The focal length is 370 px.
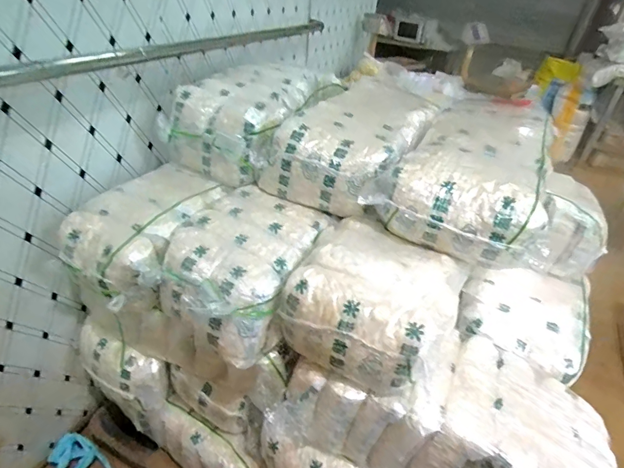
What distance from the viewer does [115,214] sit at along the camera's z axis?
85.8 centimetres

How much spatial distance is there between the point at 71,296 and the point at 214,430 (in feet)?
1.753

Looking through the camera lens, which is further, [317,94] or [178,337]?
[317,94]

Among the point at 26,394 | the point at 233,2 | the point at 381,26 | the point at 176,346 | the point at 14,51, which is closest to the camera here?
the point at 14,51

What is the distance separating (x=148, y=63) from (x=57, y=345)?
81.4cm

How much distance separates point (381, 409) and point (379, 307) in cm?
21.1

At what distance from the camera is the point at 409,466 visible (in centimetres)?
71.8

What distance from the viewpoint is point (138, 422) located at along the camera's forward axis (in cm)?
110.9

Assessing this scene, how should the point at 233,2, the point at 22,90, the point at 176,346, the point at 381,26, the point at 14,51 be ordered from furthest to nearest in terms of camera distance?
the point at 381,26
the point at 233,2
the point at 176,346
the point at 22,90
the point at 14,51

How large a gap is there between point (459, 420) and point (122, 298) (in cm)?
68.9

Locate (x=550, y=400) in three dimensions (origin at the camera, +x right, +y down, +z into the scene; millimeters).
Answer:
(469, 326, 732)

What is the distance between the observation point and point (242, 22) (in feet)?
4.037

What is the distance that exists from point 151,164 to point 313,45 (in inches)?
51.42

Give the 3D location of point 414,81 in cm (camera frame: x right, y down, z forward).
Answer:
(62.4, -92.7, 227.1)

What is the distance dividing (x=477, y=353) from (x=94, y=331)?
3.411 feet

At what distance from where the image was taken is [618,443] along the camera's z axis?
1619mm

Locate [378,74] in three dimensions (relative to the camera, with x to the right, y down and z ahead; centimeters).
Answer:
(40.7, -98.0, 228.6)

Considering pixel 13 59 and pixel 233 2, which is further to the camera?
pixel 233 2

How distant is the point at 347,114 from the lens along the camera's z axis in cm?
93.6

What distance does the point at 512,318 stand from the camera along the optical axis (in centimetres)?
91.0

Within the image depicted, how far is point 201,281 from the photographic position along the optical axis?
732mm

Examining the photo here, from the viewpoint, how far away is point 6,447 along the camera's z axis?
1.024m

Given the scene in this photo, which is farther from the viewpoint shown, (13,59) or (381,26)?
(381,26)
